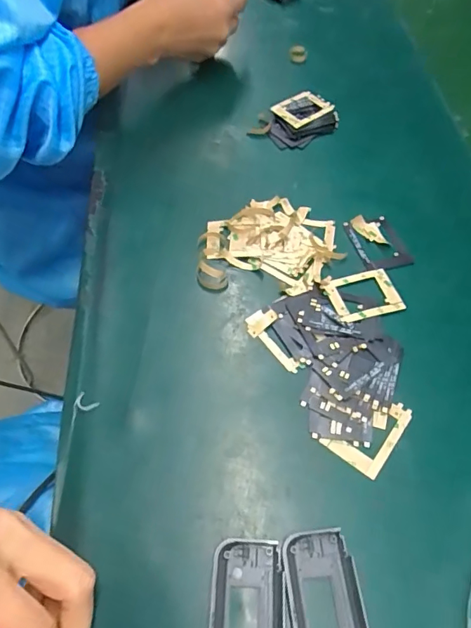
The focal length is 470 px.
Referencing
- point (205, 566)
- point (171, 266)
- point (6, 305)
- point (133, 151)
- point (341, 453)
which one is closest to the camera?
point (205, 566)

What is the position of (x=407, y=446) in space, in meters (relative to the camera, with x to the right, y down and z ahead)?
(0.110, 0.085, 0.301)

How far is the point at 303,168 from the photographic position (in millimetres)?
443

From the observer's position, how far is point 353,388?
315mm

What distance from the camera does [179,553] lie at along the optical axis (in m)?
0.27

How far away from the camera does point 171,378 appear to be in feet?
1.04

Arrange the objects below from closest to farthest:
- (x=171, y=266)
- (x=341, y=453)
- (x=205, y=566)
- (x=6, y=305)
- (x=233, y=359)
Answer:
(x=205, y=566) < (x=341, y=453) < (x=233, y=359) < (x=171, y=266) < (x=6, y=305)

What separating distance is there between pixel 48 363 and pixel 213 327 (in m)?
0.91

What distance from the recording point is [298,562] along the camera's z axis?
0.853 feet

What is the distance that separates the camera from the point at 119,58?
45.0cm

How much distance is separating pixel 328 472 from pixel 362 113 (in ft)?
1.23

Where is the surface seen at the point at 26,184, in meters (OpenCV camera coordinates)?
(-0.240, -0.149, 0.539)

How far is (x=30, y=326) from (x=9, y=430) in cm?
72.7

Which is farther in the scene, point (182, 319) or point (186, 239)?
point (186, 239)

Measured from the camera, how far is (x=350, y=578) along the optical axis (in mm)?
255

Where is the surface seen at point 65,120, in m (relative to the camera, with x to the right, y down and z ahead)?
(-0.140, -0.160, 0.389)

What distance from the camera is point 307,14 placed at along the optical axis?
60.0cm

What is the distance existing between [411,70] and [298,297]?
34.1 cm

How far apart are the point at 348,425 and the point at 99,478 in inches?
6.23

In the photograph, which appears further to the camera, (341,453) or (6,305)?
(6,305)

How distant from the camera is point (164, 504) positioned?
0.28m

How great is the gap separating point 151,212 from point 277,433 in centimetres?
22.1

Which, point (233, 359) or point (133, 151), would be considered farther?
point (133, 151)
